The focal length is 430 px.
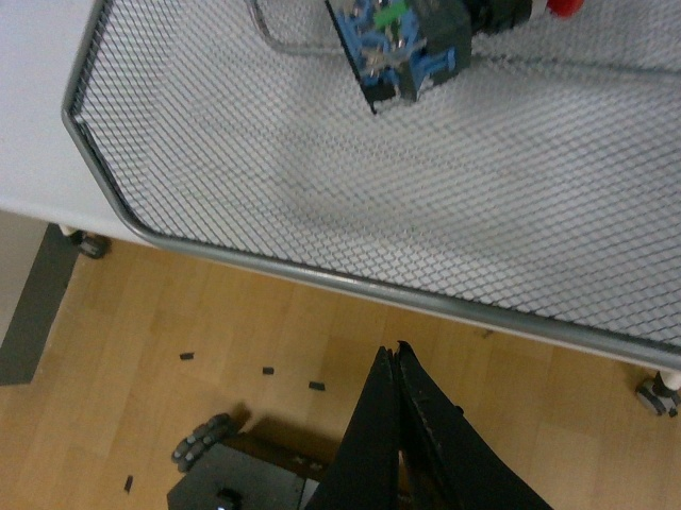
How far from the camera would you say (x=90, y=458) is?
115.4cm

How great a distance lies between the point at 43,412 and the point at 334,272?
1.430 m

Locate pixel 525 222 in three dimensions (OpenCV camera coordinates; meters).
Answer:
(0.096, -0.020, 0.219)

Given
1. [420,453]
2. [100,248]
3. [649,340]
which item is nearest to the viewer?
[420,453]

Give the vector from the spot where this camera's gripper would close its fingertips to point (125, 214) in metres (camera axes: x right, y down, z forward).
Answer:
(-0.091, -0.040, 0.062)

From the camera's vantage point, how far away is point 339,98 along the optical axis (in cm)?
25.8

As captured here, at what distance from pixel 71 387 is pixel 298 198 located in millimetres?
1270

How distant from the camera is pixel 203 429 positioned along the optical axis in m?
1.029

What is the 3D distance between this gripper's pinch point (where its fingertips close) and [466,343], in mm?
892

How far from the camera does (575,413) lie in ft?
2.812

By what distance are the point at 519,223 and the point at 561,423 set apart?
816 mm

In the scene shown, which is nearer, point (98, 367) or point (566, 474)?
point (566, 474)

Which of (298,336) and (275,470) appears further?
(298,336)

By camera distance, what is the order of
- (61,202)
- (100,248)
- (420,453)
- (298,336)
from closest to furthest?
(420,453) < (61,202) < (298,336) < (100,248)

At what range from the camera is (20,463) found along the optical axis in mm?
1195

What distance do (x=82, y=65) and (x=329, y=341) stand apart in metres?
0.929

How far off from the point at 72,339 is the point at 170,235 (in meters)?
1.299

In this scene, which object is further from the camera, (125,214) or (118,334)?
(118,334)

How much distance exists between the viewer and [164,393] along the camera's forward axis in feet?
3.739

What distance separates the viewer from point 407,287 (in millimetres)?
141

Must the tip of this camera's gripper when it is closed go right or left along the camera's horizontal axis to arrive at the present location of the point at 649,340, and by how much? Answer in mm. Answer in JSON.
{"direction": "right", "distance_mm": 80}

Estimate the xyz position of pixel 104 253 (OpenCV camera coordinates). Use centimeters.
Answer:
(-69.9, -2.0, 124.6)

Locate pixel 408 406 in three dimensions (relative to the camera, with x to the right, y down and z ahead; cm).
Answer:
(1.3, 2.7, 7.9)

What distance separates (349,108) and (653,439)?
0.932 metres

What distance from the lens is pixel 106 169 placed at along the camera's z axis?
15.8 centimetres

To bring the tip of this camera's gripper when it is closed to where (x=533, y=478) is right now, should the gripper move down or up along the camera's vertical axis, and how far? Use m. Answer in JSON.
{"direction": "down", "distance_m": 0.426}

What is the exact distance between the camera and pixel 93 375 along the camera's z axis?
3.917 feet
